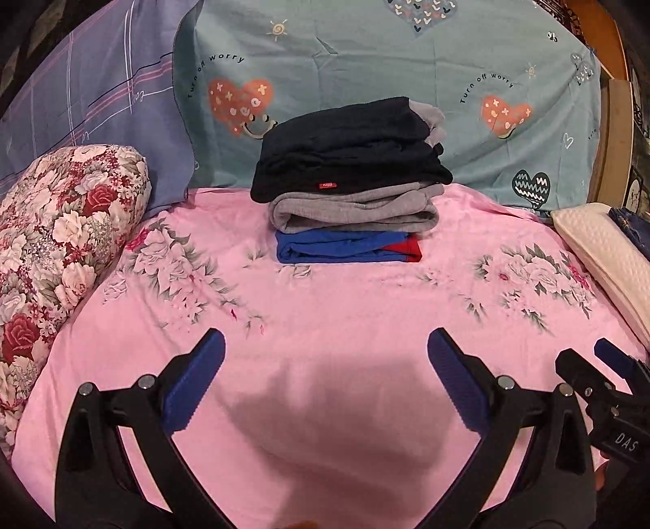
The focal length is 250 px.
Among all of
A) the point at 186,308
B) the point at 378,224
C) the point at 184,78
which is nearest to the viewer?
the point at 186,308

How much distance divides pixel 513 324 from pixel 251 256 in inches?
14.67

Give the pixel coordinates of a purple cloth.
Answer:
(94, 94)

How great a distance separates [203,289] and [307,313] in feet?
0.453

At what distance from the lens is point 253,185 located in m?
0.296

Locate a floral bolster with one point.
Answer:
[61,236]

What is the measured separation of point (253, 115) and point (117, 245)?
36.4 centimetres

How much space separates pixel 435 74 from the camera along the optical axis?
367 mm

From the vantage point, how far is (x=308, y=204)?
30.5cm

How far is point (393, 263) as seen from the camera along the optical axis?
1.115 feet

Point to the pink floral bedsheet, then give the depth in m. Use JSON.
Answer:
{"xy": [349, 301], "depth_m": 0.289}

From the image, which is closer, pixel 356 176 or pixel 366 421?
pixel 366 421

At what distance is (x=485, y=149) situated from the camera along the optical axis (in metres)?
0.440

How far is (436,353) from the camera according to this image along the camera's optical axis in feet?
0.328

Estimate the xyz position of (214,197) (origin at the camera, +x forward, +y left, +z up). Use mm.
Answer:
(444, 214, 118)

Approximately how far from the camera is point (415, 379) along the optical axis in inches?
8.16

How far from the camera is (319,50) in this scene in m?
0.352

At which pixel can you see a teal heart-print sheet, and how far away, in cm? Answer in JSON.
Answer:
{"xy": [386, 61], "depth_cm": 36.1}

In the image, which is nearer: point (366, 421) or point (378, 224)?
point (366, 421)

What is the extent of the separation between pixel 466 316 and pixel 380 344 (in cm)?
12.0

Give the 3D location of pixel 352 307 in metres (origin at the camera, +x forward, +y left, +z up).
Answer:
(0.283, -0.033, -0.055)
